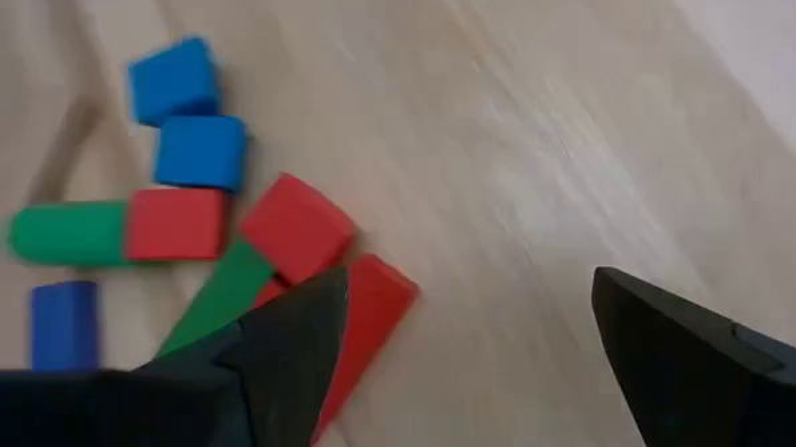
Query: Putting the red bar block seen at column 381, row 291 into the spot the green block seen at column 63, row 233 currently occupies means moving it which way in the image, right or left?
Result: left
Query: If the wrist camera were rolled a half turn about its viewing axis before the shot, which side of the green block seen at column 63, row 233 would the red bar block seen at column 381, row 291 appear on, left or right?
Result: left
